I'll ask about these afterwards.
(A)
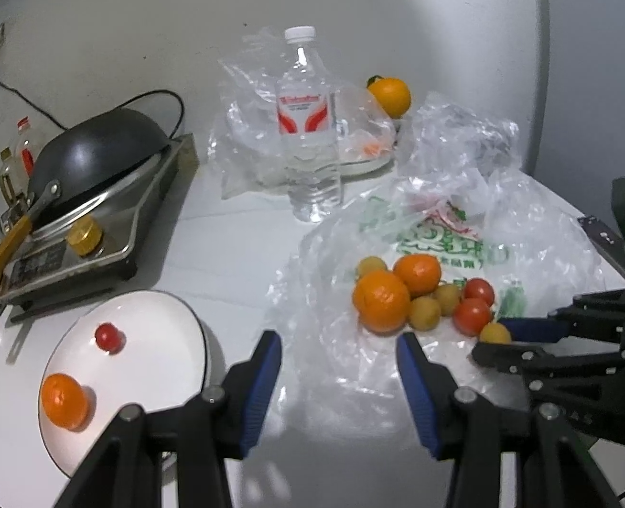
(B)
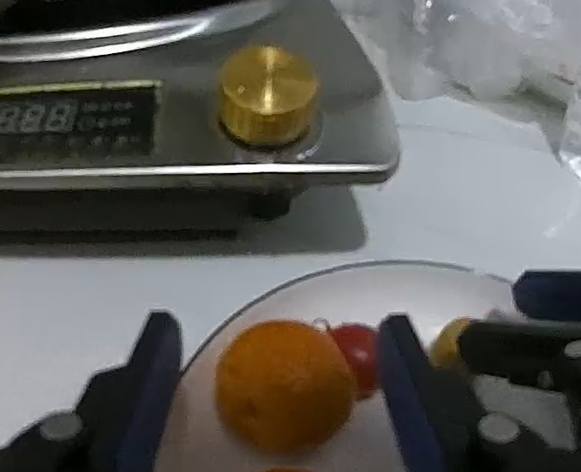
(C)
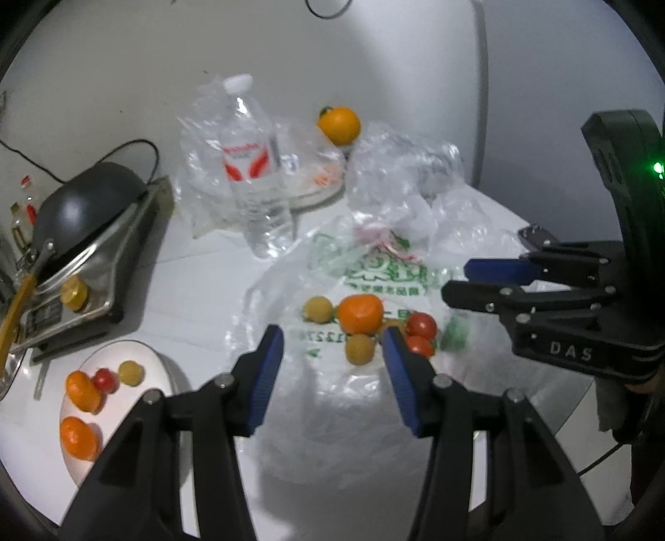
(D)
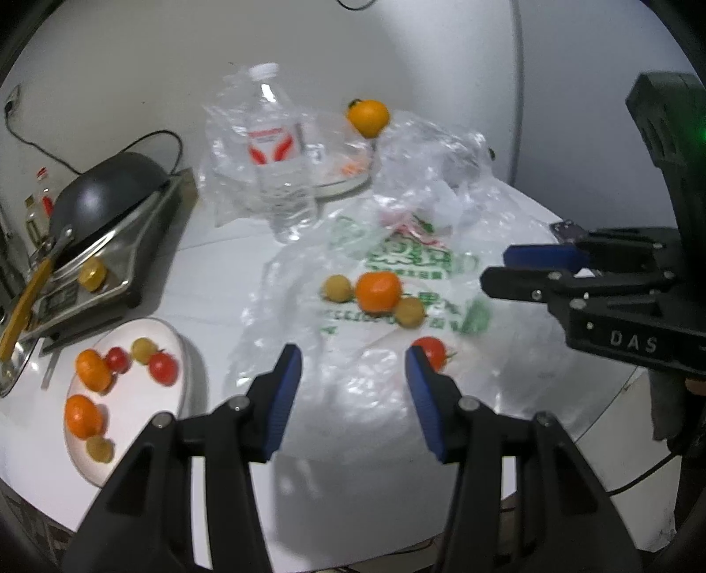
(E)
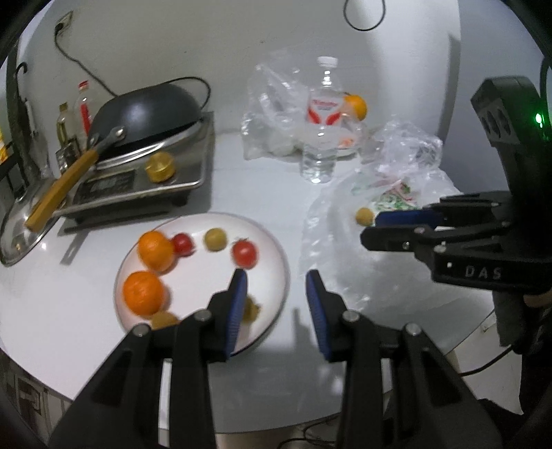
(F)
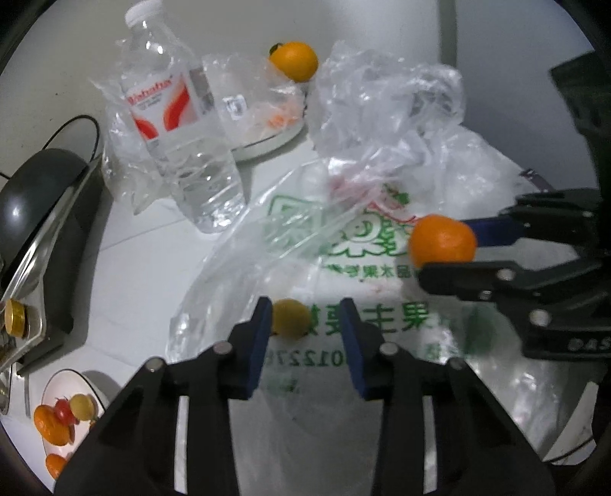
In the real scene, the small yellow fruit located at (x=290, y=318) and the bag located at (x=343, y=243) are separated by three inches, point to point.
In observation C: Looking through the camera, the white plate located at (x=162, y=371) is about seven inches away.
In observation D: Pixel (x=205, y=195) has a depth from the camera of fourteen inches.
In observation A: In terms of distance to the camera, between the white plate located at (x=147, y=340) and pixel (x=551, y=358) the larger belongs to the white plate located at (x=147, y=340).
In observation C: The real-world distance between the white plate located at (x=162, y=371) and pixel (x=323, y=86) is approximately twenty-five inches.
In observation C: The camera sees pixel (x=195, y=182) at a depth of thirteen inches.
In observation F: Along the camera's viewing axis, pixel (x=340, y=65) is six inches out.
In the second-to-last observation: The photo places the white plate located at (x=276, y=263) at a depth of eight inches.
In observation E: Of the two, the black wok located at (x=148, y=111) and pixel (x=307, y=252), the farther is the black wok located at (x=148, y=111).
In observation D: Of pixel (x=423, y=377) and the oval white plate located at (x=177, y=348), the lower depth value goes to pixel (x=423, y=377).
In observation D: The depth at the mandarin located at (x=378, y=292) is nine inches.
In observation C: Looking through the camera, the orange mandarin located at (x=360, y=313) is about eight inches away.
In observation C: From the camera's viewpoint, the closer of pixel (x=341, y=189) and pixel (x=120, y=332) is pixel (x=120, y=332).
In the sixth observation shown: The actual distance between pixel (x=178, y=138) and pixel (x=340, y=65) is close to five inches.
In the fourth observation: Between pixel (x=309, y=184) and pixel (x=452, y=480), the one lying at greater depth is pixel (x=309, y=184).
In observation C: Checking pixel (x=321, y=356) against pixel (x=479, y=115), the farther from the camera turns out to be pixel (x=479, y=115).
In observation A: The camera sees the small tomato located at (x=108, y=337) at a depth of eight inches.
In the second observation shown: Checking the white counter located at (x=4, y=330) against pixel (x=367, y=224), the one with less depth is the white counter located at (x=4, y=330).
